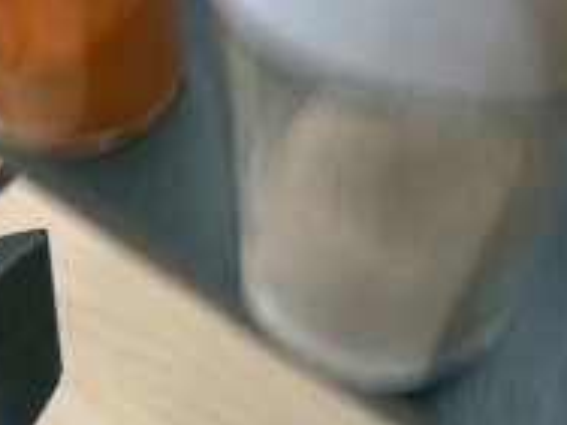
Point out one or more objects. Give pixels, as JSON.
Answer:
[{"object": "jar", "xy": [387, 197]}]

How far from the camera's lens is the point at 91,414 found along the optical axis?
38.6 centimetres

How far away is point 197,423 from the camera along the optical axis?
0.384m

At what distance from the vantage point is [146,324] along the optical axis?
0.423 meters

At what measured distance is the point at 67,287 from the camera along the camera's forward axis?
43.7 centimetres

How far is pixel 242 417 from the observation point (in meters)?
0.386

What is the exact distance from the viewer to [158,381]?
15.73 inches

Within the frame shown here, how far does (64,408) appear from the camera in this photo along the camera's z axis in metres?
0.388

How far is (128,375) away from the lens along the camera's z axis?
1.318 ft
